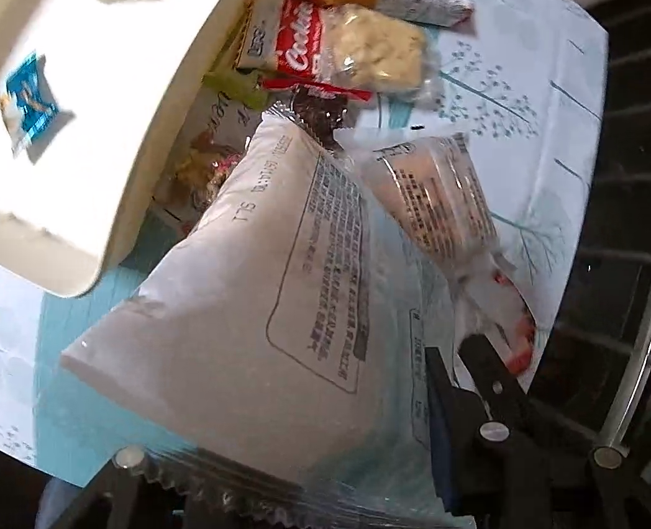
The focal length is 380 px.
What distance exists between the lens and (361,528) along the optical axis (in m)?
0.085

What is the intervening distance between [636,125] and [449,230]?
1.397 ft

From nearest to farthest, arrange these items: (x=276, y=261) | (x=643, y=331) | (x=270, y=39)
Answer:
1. (x=276, y=261)
2. (x=270, y=39)
3. (x=643, y=331)

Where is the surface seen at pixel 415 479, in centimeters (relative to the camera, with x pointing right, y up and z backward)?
(2.4, -6.1, -9.4)

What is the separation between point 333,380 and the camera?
0.292 feet

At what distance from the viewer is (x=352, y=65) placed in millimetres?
232

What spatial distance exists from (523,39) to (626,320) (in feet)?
1.127

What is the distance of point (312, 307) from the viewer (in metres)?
0.095

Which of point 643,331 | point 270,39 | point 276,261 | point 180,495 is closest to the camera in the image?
point 180,495

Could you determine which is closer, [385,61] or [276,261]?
[276,261]

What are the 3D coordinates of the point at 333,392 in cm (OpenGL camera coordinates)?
(0.2, -3.0, -8.7)

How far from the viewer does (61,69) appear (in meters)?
0.216

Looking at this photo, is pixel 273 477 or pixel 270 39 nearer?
pixel 273 477

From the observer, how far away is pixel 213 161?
22.2 cm

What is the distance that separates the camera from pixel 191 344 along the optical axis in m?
0.073

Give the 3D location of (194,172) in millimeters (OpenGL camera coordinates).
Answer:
(-82, 57, -225)

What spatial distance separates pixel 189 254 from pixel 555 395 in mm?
515

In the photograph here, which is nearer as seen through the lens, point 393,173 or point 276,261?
point 276,261

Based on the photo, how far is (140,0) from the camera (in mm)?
221

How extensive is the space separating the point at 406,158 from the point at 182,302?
200mm

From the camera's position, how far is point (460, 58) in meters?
0.284

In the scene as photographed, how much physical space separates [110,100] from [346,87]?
17.3 centimetres

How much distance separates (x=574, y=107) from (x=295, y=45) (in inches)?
11.71
